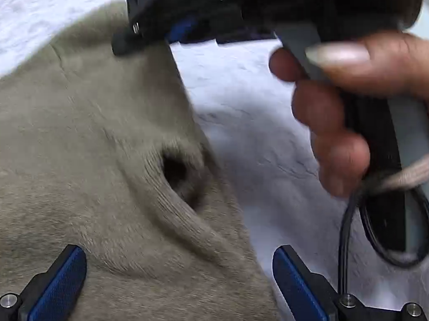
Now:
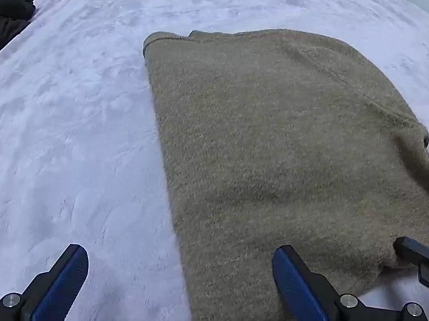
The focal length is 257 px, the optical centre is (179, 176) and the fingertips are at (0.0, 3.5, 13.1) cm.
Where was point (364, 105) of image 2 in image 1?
[97, 134]
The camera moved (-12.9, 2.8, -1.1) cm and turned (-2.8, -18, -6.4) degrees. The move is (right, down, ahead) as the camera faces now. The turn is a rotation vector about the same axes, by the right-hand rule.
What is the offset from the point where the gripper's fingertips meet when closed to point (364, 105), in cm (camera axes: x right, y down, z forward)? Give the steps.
Match in image 1: (97, 134)
Lens distortion: too large to triangulate
Estimated depth ~ 15.0 cm
Right of the camera ~ 13.9 cm
Down from the camera ~ -5.4 cm
From the fingertips = (right, down, depth) - fingertips = (13.9, -5.4, 15.0) - (0.0, 3.5, 13.1) = (13.9, -8.9, 1.9) cm
Would the fingertips close on that exact spot? no
